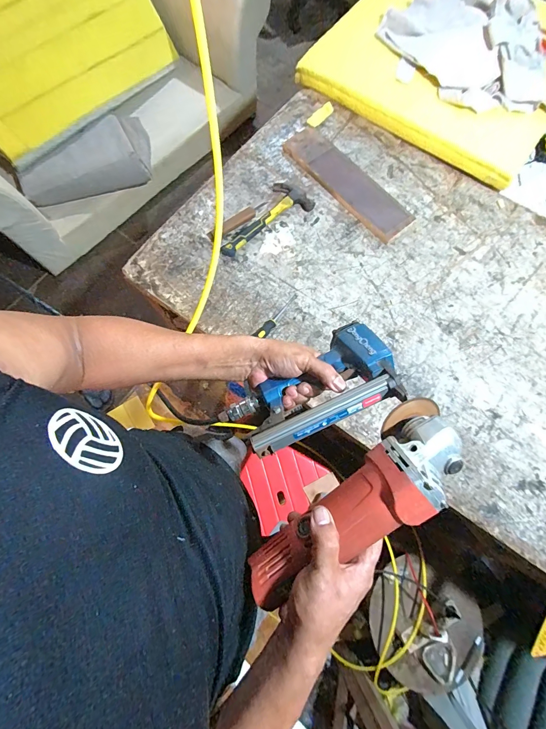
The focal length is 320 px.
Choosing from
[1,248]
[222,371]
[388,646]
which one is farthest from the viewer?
[1,248]

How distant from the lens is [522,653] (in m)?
1.009

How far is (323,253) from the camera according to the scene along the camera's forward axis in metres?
0.841

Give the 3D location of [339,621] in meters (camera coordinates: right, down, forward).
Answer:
(0.060, 0.234, 0.291)

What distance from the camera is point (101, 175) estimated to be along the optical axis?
4.644 ft

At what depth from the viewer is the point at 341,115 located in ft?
3.177

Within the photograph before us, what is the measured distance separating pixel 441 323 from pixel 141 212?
161.2 cm

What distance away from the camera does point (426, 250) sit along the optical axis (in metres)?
0.854

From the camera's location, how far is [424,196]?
0.902 metres

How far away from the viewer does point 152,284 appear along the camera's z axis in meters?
0.788

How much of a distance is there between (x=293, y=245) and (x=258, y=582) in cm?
74.9

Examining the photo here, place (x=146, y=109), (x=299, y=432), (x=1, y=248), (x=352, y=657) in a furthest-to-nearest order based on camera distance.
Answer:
(x=146, y=109), (x=1, y=248), (x=352, y=657), (x=299, y=432)

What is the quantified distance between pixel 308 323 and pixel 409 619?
93.8cm

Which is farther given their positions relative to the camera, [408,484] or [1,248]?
[1,248]

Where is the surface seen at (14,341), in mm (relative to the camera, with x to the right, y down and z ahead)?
(-217, -20, 268)

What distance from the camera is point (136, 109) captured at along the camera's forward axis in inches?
63.59

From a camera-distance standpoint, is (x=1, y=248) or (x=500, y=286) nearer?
(x=500, y=286)

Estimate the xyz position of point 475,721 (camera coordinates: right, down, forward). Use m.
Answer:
(0.612, 1.076, 0.964)

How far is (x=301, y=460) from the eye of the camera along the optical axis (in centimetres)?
94.9

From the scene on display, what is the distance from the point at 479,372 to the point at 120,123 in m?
1.851

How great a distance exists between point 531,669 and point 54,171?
252.7cm

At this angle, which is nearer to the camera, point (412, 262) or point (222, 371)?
point (222, 371)

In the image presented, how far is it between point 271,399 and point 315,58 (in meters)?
1.164
